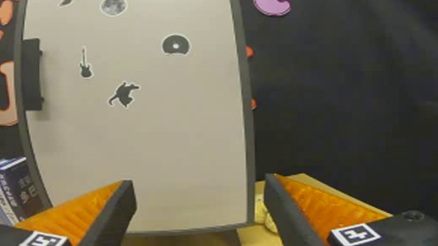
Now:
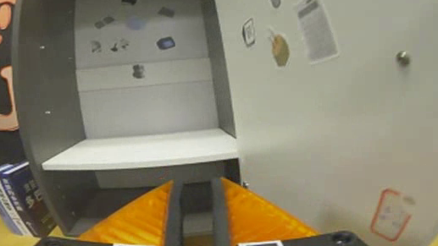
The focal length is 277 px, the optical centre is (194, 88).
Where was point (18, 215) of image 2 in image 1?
[12, 210]
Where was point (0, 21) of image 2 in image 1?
[2, 16]
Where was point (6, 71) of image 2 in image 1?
[5, 66]
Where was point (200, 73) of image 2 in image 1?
hidden
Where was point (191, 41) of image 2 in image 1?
hidden
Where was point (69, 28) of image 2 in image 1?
hidden
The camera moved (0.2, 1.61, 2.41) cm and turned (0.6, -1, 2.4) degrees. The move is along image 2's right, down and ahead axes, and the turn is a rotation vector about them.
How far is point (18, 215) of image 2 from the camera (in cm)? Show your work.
Same point in image 1: (12, 210)
Lens distortion: too large to triangulate
Depth ≈ 56.6 cm
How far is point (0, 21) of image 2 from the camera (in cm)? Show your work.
Same point in image 1: (2, 16)
Lens distortion: too large to triangulate
Depth ≈ 96.3 cm
